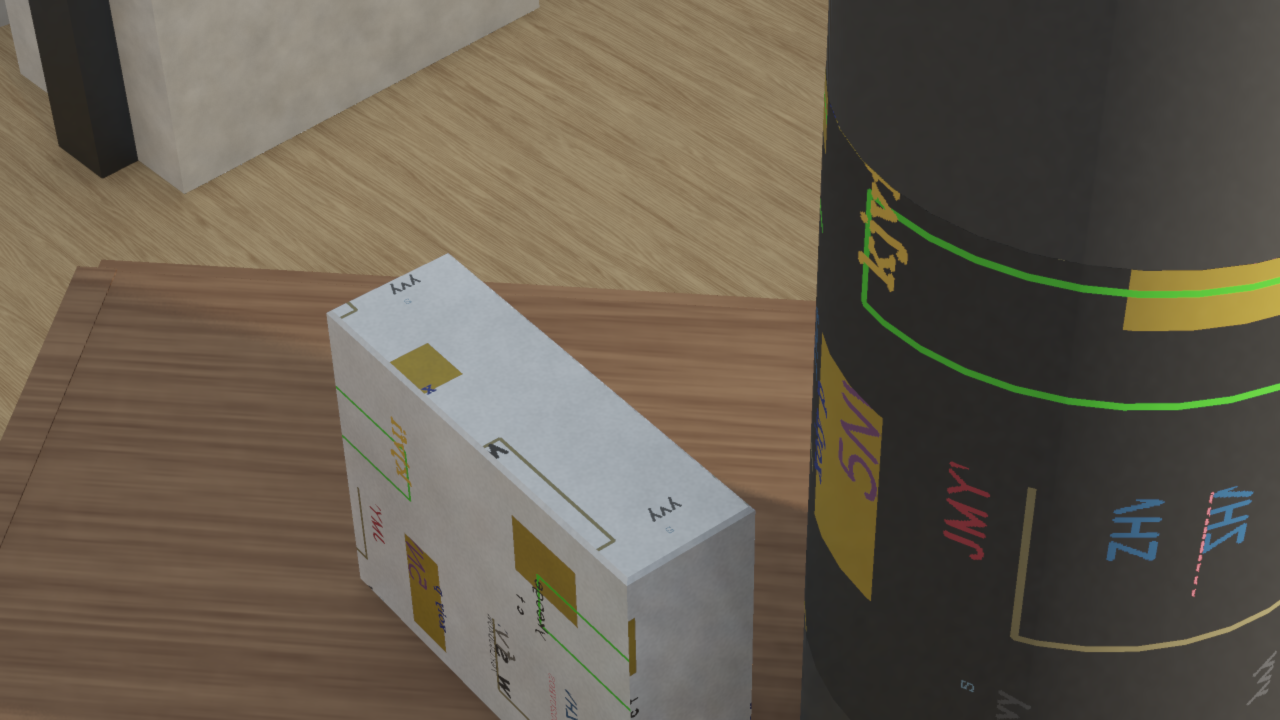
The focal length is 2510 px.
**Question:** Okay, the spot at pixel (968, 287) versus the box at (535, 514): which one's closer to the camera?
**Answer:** The spot at pixel (968, 287) is the nearer one.

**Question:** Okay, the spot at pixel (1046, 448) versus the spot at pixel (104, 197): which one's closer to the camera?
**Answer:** The spot at pixel (1046, 448) is the nearer one.

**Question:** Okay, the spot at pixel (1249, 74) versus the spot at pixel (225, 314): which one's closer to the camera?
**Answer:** The spot at pixel (1249, 74) is the nearer one.

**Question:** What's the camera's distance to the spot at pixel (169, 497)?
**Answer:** Estimated at 52.7 cm.

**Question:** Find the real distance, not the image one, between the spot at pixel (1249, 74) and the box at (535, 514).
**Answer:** Somewhere around 15.8 cm.

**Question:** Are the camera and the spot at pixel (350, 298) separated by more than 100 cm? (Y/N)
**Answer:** N

